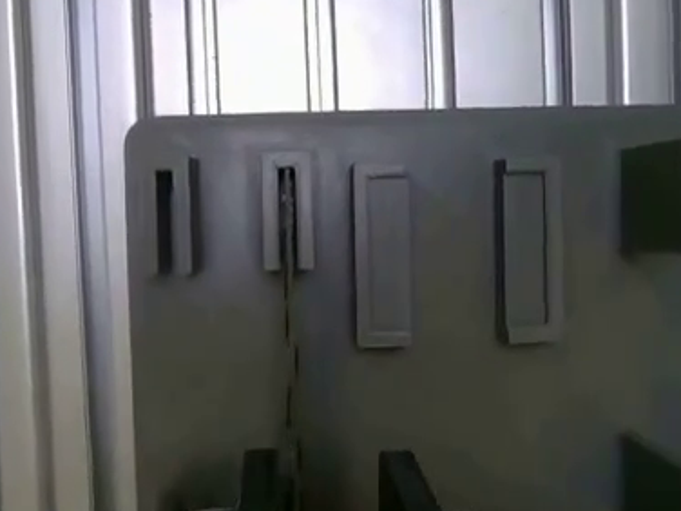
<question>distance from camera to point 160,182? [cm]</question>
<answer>roughly 21.1 centimetres</answer>
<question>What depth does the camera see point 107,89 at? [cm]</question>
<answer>roughly 23.1 centimetres</answer>
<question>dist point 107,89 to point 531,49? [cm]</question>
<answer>roughly 14.2 centimetres</answer>
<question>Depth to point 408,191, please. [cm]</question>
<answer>roughly 23.4 centimetres</answer>
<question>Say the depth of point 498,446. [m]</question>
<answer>roughly 0.240 metres</answer>
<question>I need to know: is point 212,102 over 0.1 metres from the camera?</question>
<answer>yes</answer>
